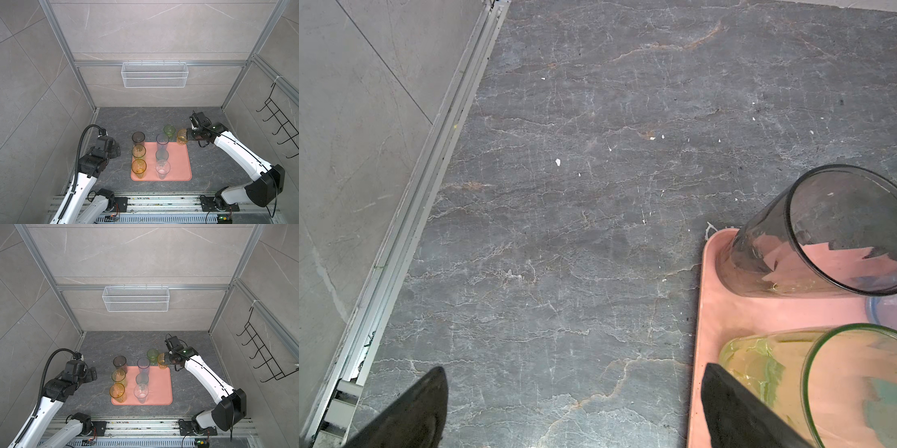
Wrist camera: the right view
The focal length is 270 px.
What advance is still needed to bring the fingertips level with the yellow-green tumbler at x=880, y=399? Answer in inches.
Approx. 1.9 in.
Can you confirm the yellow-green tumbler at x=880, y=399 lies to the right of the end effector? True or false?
True.
